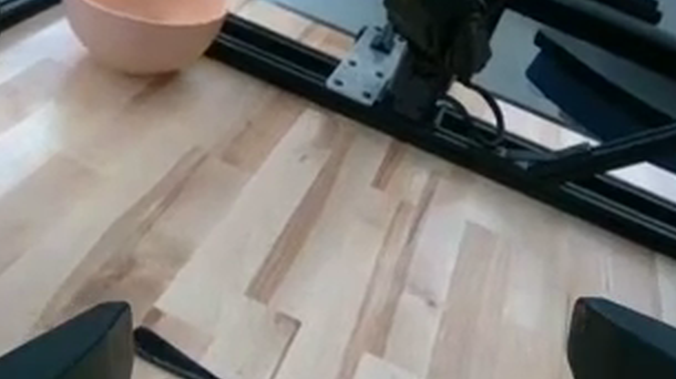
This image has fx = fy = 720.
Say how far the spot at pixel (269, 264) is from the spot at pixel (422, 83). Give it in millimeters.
About 275 mm.
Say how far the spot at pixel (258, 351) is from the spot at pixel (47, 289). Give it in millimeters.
About 133 mm.
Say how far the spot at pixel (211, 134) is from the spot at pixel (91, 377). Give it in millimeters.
About 536 mm.
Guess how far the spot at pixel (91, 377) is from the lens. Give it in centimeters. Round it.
Around 9 cm.
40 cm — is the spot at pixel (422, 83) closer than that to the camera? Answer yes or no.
no
